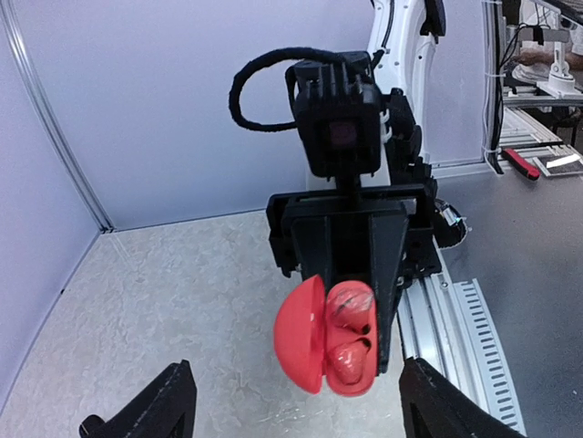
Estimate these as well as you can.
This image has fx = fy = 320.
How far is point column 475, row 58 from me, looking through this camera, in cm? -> approx. 52.0cm
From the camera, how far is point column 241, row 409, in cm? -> approx. 35.2cm
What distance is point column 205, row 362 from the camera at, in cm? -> approx. 41.6cm
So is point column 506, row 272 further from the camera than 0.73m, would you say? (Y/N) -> N
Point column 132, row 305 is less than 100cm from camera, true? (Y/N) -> Y
